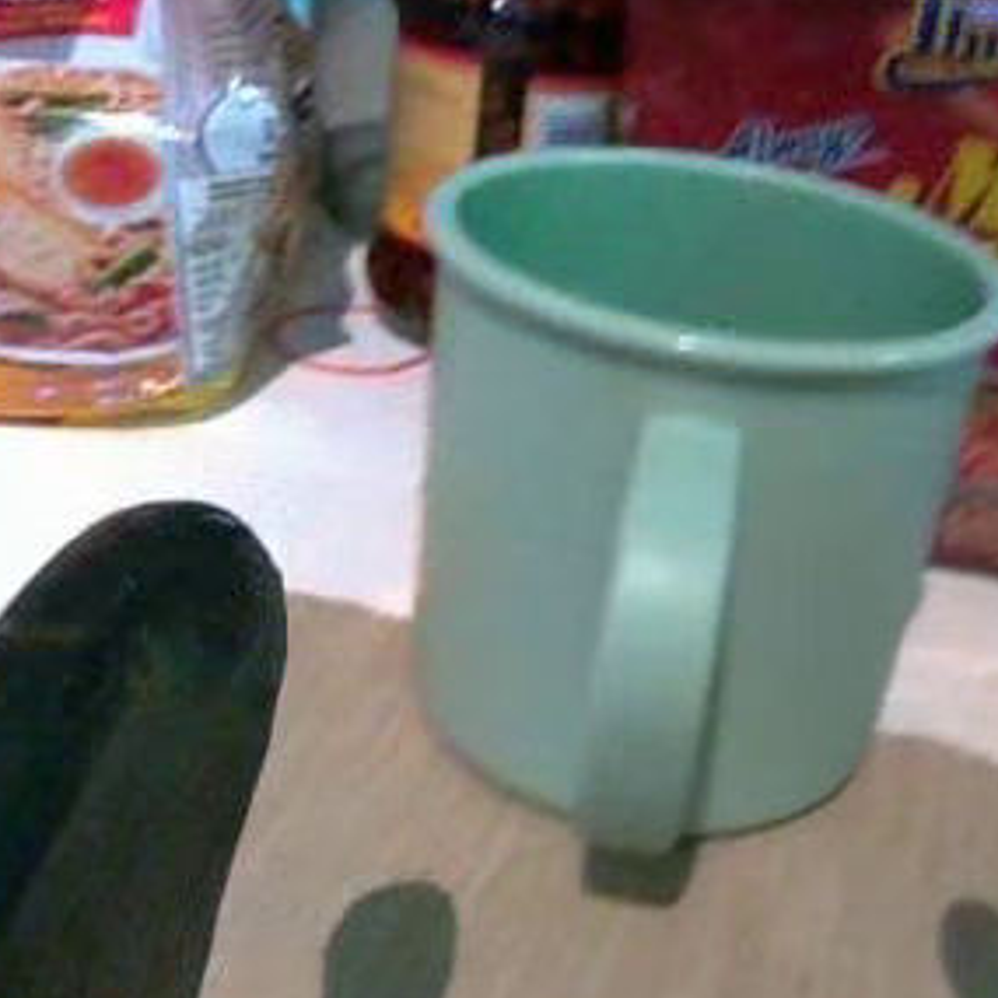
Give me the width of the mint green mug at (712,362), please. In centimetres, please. 7.1
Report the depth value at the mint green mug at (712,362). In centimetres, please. 16.7
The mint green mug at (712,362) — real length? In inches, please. 4.3
